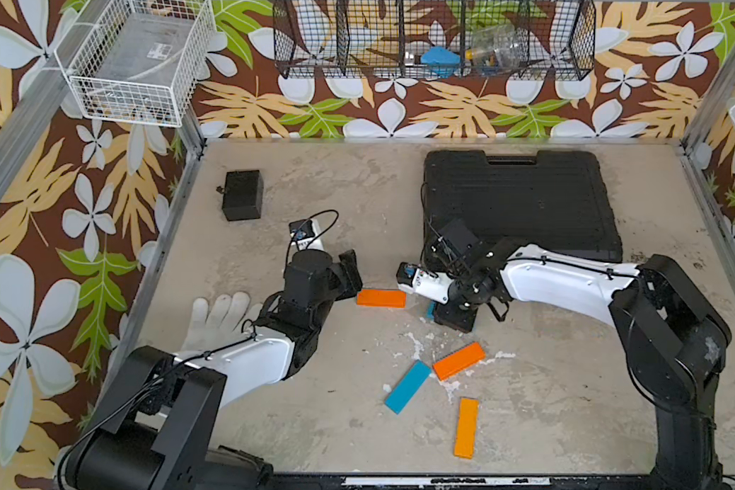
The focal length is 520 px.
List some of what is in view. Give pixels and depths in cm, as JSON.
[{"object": "teal block", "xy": [404, 389], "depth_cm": 86.8}, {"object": "black plastic tool case", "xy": [564, 196], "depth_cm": 103.7}, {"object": "small black box", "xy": [242, 189], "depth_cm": 109.6}, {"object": "white cloth glove", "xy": [226, 316], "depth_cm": 94.6}, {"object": "black wire basket", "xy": [378, 20], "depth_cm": 100.0}, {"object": "blue object in basket", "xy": [445, 62], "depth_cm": 95.8}]
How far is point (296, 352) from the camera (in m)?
0.673
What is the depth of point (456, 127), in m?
1.249
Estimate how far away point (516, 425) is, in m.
0.841
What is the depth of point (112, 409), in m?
0.454
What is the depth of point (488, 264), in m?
0.703
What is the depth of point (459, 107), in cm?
119.4
